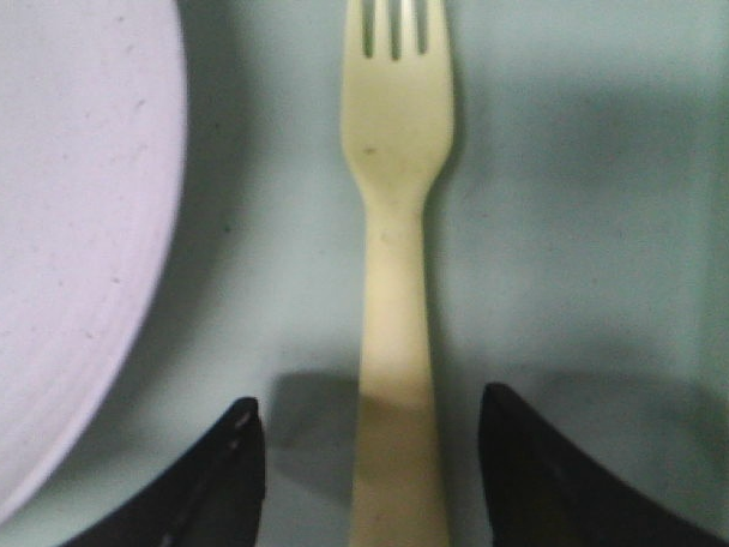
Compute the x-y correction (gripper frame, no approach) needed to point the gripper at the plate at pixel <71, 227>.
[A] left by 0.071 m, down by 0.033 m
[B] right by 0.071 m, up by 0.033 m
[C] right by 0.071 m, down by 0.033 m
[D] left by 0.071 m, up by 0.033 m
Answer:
D
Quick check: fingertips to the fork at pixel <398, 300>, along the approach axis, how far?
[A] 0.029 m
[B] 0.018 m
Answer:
B
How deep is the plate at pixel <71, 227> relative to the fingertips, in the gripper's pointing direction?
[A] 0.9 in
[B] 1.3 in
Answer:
B
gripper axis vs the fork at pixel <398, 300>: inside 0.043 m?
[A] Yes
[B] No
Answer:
A
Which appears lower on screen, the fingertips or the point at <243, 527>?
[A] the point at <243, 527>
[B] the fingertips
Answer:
A
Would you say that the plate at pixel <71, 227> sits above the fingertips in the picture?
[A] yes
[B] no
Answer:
A
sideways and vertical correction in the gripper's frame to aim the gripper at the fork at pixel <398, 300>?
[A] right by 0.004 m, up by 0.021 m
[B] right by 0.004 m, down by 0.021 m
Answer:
A
